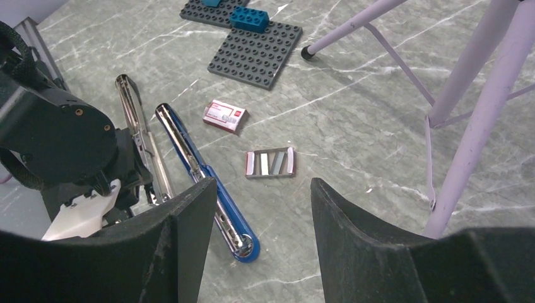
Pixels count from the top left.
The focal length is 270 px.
the tripod leg at (518,39) left/right of gripper:
right
fingertips to the tripod leg at (518,39) along approach axis (cm):
5.8
